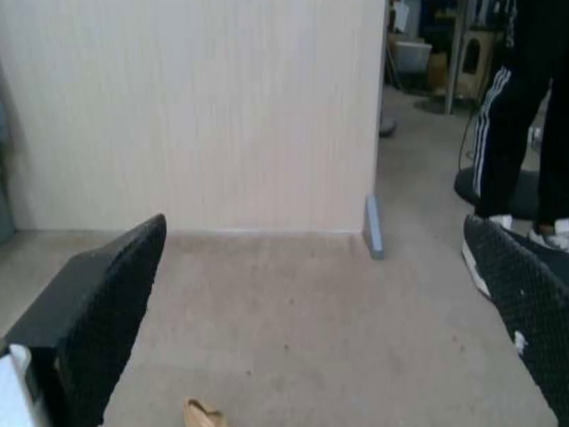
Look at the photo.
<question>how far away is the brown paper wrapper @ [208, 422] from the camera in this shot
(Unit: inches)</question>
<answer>23.7</answer>
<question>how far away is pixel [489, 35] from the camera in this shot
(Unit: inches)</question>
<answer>111.6</answer>
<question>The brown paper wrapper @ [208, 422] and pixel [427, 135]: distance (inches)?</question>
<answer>78.4</answer>
